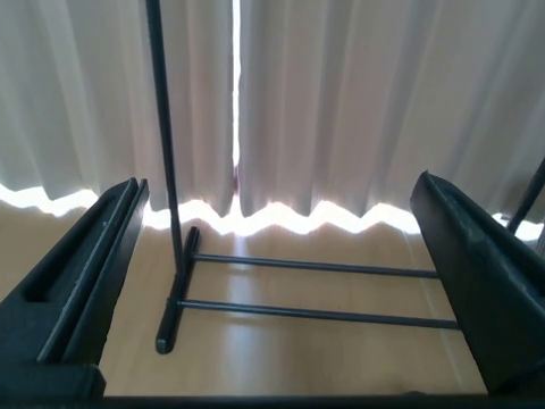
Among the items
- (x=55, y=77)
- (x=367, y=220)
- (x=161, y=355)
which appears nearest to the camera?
(x=161, y=355)

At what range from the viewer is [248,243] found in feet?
3.659

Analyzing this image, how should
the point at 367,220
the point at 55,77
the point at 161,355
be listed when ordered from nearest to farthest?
1. the point at 161,355
2. the point at 55,77
3. the point at 367,220

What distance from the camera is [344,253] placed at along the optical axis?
110.3 cm

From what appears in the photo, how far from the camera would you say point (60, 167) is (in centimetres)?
114.1

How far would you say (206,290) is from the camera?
3.173 ft

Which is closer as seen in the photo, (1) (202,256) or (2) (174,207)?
(2) (174,207)

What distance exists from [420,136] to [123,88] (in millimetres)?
819

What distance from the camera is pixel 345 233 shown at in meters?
1.169

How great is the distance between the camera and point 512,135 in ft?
3.317

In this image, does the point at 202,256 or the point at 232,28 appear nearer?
the point at 232,28

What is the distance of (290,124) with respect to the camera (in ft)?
3.335

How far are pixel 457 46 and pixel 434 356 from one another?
717 mm

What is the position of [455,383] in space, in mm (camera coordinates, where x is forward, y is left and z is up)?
(808, -390, -383)

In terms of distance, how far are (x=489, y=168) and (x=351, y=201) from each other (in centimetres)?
39.2

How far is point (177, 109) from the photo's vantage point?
3.296ft

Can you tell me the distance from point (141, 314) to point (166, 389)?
212 millimetres

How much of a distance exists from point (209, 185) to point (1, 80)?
0.638 m

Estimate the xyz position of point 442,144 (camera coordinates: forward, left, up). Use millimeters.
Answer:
(1027, -457, 162)

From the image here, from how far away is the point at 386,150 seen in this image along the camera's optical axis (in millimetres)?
1043

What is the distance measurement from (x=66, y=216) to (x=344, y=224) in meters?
0.903

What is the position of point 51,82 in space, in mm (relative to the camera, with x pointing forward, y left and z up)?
(981, 613, 339)

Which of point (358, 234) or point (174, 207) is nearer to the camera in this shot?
point (174, 207)
